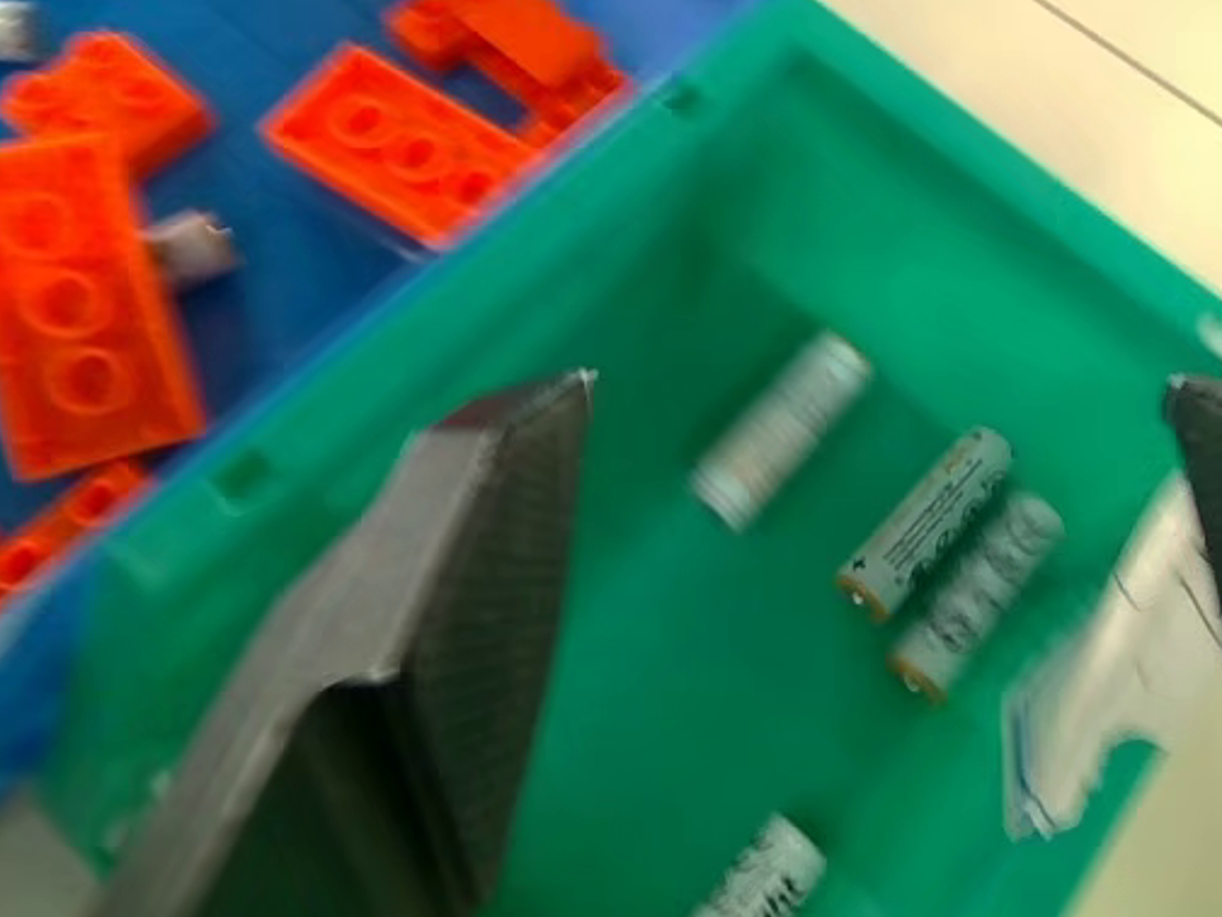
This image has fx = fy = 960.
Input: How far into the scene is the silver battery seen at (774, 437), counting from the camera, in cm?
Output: 21.1 cm
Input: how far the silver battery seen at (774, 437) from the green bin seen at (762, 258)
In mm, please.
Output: 42 mm
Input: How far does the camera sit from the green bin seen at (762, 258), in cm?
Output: 22.3 cm
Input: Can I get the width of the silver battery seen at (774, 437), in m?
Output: 0.017 m
